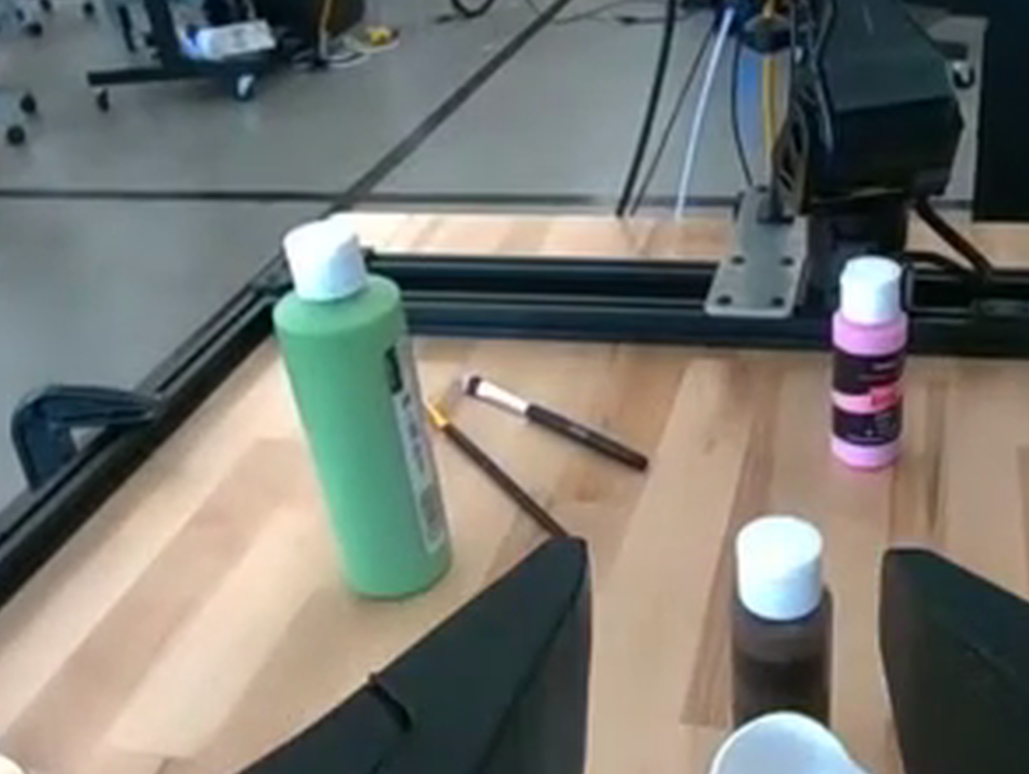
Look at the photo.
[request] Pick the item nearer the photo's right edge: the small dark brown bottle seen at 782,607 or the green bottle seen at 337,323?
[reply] the small dark brown bottle
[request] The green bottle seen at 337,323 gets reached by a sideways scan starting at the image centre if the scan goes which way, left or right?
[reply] left
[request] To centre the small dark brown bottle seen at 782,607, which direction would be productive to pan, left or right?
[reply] right
